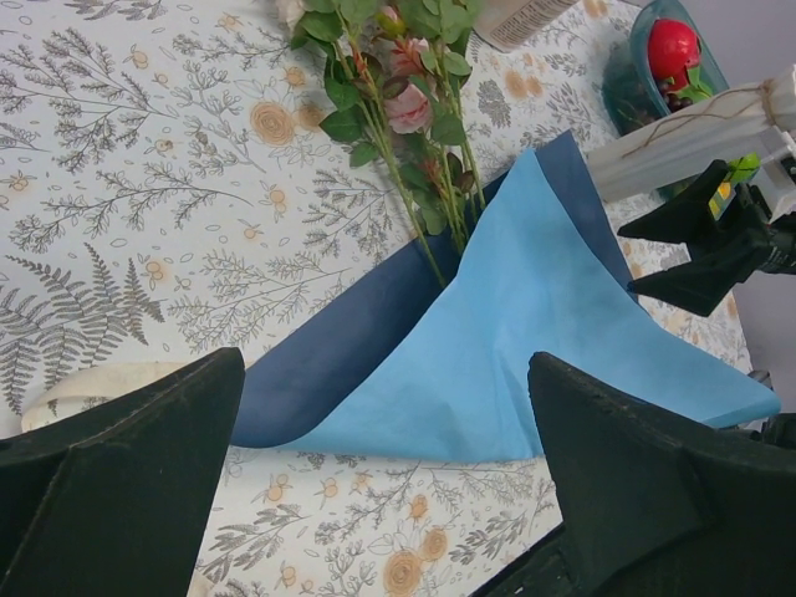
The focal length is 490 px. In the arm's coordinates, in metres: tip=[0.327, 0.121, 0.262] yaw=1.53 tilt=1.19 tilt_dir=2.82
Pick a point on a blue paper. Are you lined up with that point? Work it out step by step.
Blue paper: pixel (445, 398)
Going straight down, the gripper lands at: (193, 391)
Offset right in the picture ≈ 0.185 m
Offset up in the picture ≈ -0.001 m
Picture right, in the arm's axes = (cos(yaw), sin(yaw)) = (cos(1.53), sin(1.53)) = (0.041, 0.999)
Picture up, in the arm's axes = (-sin(yaw), cos(yaw)) = (-0.999, 0.041)
Move = offset right × picture right + offset up × picture up = 0.185 × (0.041, 0.999) + (-0.001) × (-0.999, 0.041) = (0.009, 0.185) m
Goal = tip + move = (0.327, 0.121) + (0.009, 0.185) = (0.336, 0.306) m
Length of the move = √(0.009² + 0.185²) = 0.185 m
Lined up (within 0.02 m)? 0.185 ≥ 0.02, so no
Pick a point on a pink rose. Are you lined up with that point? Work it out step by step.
Pink rose: pixel (411, 115)
Going straight down, the gripper lands at: (193, 391)
Offset right in the picture ≈ 0.163 m
Offset up in the picture ≈ 0.259 m
Picture right, in the arm's axes = (cos(yaw), sin(yaw)) = (cos(1.53), sin(1.53)) = (0.041, 0.999)
Picture up, in the arm's axes = (-sin(yaw), cos(yaw)) = (-0.999, 0.041)
Move = offset right × picture right + offset up × picture up = 0.163 × (0.041, 0.999) + 0.259 × (-0.999, 0.041) = (-0.252, 0.173) m
Goal = tip + move = (0.327, 0.121) + (-0.252, 0.173) = (0.075, 0.294) m
Length of the move = √((-0.252)² + 0.173²) = 0.306 m
Lined up (within 0.02 m)? 0.306 ≥ 0.02, so no
